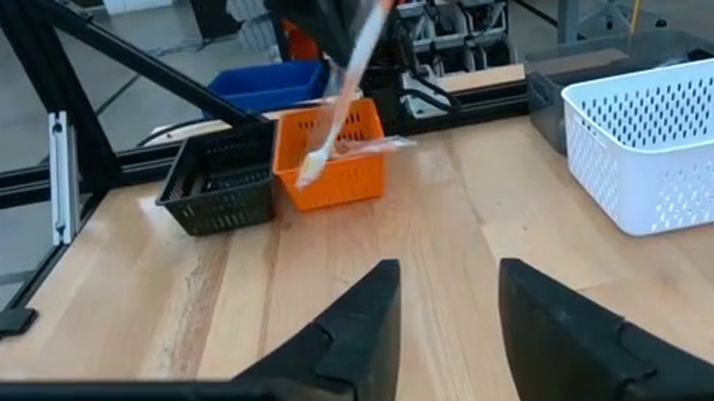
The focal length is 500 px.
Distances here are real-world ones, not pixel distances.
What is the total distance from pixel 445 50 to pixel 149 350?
2.001m

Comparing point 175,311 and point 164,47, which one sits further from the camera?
point 164,47

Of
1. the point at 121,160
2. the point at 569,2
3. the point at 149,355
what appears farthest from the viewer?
the point at 569,2

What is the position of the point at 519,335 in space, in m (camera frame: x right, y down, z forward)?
(0.029, 0.024, 0.088)

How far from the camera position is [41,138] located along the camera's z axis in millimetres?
3067

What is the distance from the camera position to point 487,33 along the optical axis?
83.59 inches

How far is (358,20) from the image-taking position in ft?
1.184

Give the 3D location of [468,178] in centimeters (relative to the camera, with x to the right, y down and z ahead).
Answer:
(11.8, -2.3, 51.6)

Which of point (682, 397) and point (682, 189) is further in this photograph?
point (682, 189)

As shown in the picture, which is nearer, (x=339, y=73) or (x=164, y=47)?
(x=339, y=73)

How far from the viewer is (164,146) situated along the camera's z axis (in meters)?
0.689

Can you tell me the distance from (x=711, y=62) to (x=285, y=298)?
457 millimetres

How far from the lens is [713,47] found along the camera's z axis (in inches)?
19.55

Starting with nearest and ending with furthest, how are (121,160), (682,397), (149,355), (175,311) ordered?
(682,397), (149,355), (175,311), (121,160)

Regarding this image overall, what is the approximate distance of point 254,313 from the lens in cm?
40.9

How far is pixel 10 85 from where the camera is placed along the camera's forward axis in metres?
4.075

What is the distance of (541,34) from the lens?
3.158 m

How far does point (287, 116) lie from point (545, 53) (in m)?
0.324

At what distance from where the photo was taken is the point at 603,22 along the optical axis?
3.198 meters

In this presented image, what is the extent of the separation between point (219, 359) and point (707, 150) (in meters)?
0.385

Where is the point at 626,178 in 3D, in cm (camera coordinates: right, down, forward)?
(20.7, -1.7, 36.7)

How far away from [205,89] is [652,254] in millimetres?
499
